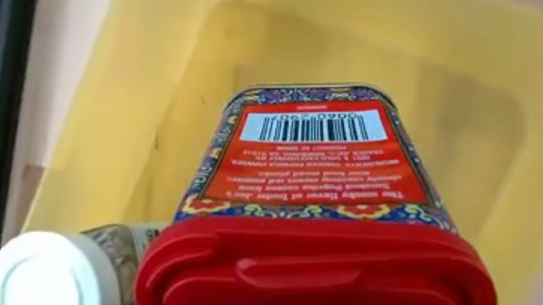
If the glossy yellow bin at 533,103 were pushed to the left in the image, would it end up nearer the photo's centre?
yes
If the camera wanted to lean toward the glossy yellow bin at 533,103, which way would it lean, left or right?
right
